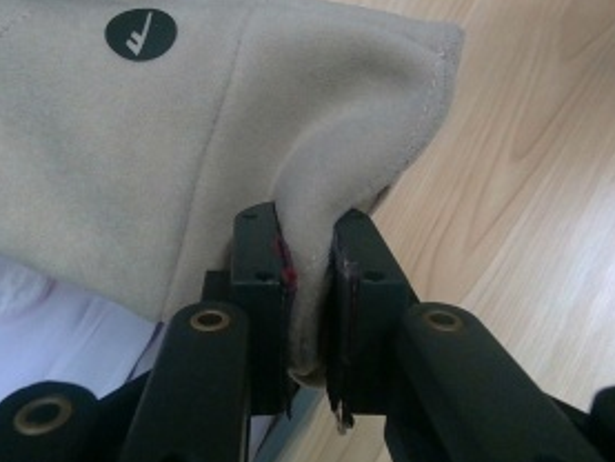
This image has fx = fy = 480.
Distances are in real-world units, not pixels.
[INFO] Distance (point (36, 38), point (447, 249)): 18.5 centimeters.
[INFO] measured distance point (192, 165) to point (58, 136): 3.0 centimeters.
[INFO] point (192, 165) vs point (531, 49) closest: Point (192, 165).
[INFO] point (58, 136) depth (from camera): 9.9 centimeters.
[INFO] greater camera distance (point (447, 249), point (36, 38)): Point (447, 249).
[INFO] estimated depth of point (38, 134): 9.8 centimeters.
